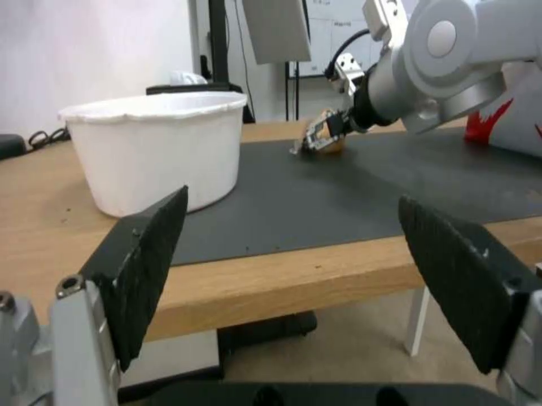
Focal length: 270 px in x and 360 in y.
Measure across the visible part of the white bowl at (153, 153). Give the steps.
Physical span ≈ 17.9 cm
Edges: (79, 160), (238, 147)
Apparent span = sqrt((238 - 79)^2 + (160 - 147)^2) = 160 px
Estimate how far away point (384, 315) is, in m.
1.319
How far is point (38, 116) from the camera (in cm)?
71.9
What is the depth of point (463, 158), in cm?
47.5
